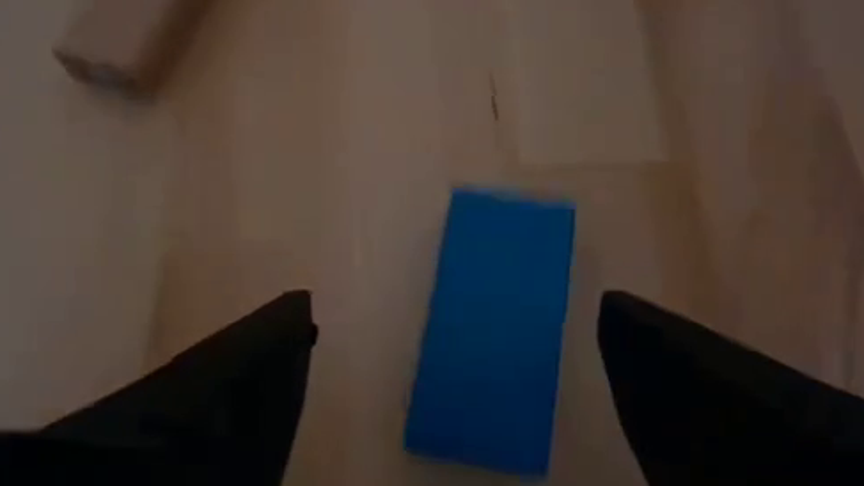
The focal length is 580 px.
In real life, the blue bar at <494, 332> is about 6.1cm long.
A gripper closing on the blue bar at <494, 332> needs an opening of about 2.9cm.
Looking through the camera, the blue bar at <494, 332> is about 12.4cm away.
